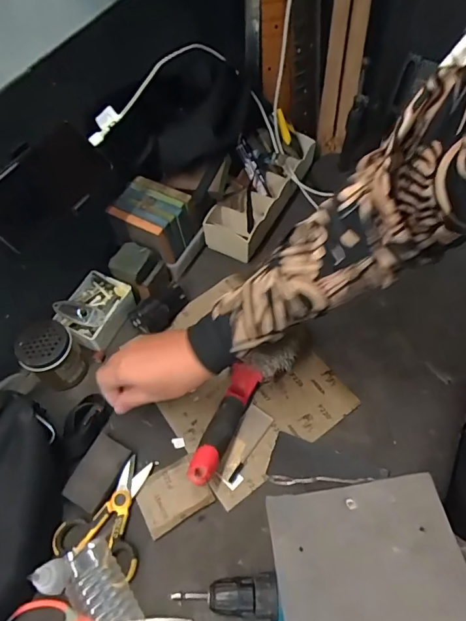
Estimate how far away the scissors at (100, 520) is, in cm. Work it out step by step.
Edge pixels: (53, 554), (154, 464)
True size across the line of sight ≈ 16.3 cm
Apparent size = √((154 − 53)² + (554 − 464)²) = 135 px
Focal length ≈ 430 px
Depth = focal length × true size / apparent size = 430 × 16.3 / 135 = 51.9 cm
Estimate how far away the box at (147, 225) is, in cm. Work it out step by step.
Edge pixels: (115, 199), (193, 239)
True size across the line of sight ≈ 13.4 cm
Apparent size = √((193 − 115)² + (239 − 199)²) = 88 px
Depth = focal length × true size / apparent size = 430 × 13.4 / 88 = 65.5 cm
